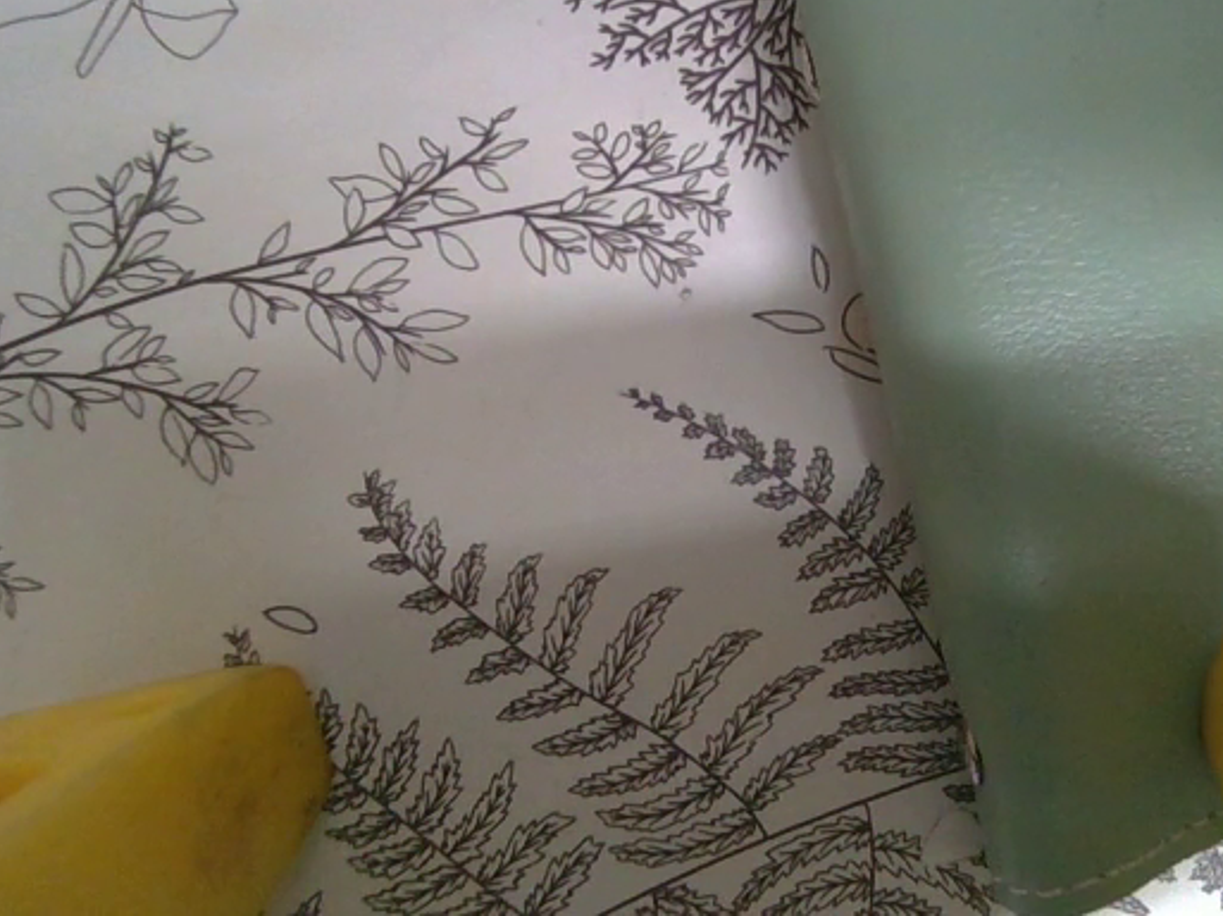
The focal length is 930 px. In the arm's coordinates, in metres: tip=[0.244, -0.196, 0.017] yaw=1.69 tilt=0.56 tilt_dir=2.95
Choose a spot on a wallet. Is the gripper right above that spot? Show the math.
Wallet: at (1145, 46)
Where the gripper would land: (739, 669)
Error right in the image ~ 0.036 m
Error up in the image ~ 0.061 m
Image right, in the arm's axes = (cos(yaw), sin(yaw)) = (cos(1.69), sin(1.69)) = (-0.119, 0.993)
Image up, in the arm's axes = (-sin(yaw), cos(yaw)) = (-0.993, -0.119)
Move = error right * image right + error up * image up = 0.036 * (-0.119, 0.993) + 0.061 * (-0.993, -0.119) = (-0.065, 0.028) m
Goal = tip + move = (0.244, -0.196) + (-0.065, 0.028) = (0.179, -0.168) m
Distance to move = sqrt((-0.065)**2 + 0.028**2) = 0.071 m
Lined up (within 0.02 m)? 0.071 >= 0.02, so no
